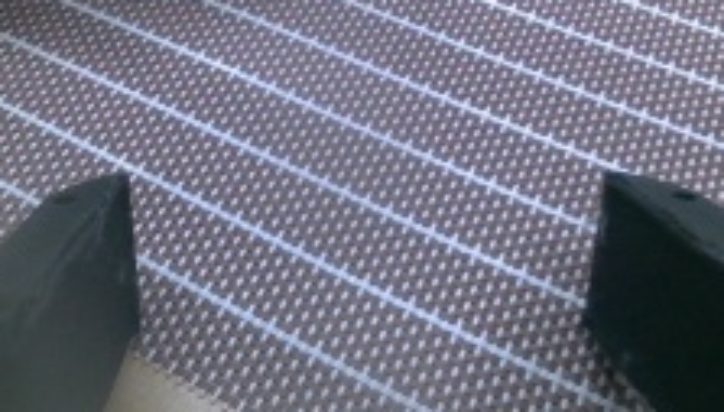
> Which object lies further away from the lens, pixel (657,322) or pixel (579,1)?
pixel (579,1)
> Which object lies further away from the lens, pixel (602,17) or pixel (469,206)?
pixel (602,17)
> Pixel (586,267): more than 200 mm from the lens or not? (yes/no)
no
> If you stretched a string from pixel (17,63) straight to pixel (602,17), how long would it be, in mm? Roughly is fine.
approx. 112 mm
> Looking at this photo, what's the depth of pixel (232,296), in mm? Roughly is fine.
approx. 108 mm
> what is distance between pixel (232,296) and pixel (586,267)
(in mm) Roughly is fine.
approx. 55 mm
